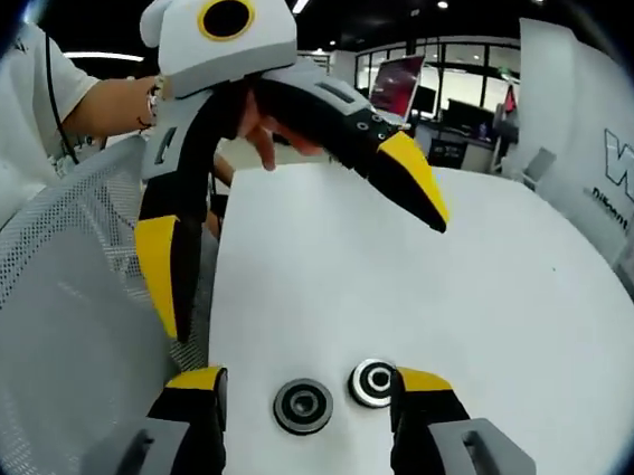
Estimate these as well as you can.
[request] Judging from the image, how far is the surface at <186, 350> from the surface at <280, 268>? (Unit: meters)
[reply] 0.140 meters
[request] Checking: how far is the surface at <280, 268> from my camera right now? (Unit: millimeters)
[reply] 272 millimeters
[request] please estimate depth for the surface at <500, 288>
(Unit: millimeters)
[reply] 255 millimeters
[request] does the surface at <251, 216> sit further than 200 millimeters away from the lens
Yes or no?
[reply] Yes
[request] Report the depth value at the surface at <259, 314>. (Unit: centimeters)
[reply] 21.7 centimeters
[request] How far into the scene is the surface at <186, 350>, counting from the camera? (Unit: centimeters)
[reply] 18.0 centimeters
